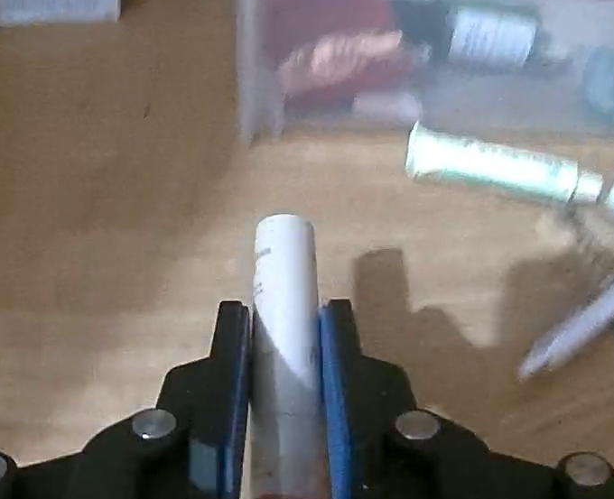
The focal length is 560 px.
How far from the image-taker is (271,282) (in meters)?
0.124

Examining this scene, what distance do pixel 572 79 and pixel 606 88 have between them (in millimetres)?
22

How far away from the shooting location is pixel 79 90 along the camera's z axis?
24.6 cm

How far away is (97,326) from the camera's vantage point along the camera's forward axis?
17.0 centimetres

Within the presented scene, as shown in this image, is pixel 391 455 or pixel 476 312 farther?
pixel 476 312

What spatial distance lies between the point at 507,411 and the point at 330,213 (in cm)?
9.7

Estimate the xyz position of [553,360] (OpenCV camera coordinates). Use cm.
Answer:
(7.4, 3.5, 15.5)

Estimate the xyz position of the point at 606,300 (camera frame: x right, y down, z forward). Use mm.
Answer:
(101, 20, 169)

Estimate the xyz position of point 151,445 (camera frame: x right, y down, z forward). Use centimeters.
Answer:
(-2.2, 2.8, 7.4)

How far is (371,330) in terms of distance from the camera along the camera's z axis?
0.177m

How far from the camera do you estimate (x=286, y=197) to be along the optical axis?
21.2 centimetres

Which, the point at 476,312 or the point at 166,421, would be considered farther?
the point at 476,312

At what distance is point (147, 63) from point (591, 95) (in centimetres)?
21.9

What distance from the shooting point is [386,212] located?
0.691 feet

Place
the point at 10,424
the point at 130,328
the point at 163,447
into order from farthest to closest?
1. the point at 130,328
2. the point at 10,424
3. the point at 163,447

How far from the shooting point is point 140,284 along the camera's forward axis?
0.181 m

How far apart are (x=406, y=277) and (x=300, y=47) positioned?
3.61 inches

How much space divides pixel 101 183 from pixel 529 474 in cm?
18.7

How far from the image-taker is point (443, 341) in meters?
0.176

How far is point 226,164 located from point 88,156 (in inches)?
2.34

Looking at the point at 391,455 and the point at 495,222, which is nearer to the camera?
the point at 391,455

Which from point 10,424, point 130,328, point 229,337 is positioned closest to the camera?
point 229,337

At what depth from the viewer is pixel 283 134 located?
23.3 centimetres
